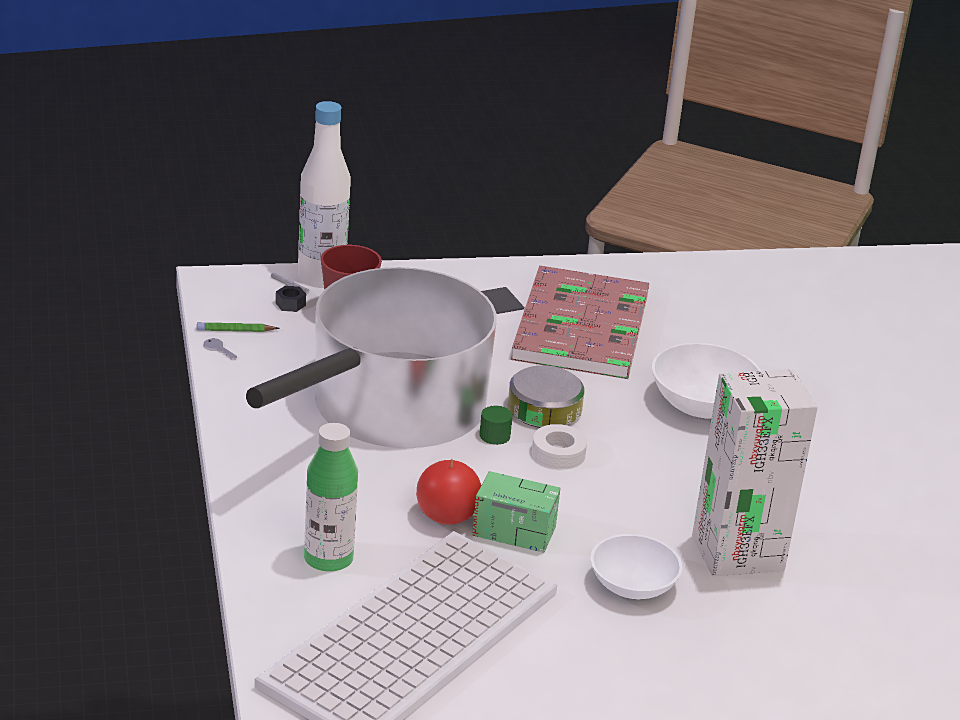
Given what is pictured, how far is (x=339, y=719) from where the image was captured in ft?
5.83

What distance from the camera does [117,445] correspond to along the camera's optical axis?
142.62 inches

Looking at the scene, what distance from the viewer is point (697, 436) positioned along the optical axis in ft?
7.32

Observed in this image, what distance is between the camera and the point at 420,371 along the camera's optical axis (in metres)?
2.11

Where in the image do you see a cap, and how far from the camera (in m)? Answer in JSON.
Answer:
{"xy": [496, 425], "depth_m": 2.174}

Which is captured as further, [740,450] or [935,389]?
[935,389]

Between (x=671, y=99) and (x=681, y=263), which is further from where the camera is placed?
(x=671, y=99)

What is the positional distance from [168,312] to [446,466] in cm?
209.1

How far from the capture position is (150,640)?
10.419 ft

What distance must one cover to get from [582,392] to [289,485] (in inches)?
14.08

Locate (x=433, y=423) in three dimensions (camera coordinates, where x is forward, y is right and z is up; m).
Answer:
(2.159, -0.051, -0.069)

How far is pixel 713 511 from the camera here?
6.569 ft

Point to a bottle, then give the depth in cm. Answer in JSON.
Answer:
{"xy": [331, 501], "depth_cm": 193.0}

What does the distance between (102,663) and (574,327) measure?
114.8cm

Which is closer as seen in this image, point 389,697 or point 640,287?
point 389,697

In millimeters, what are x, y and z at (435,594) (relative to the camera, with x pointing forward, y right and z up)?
(1932, -43, -228)

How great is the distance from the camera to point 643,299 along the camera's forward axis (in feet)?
8.03

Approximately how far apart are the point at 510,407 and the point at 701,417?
21.8cm

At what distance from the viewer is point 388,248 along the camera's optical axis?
170.27 inches
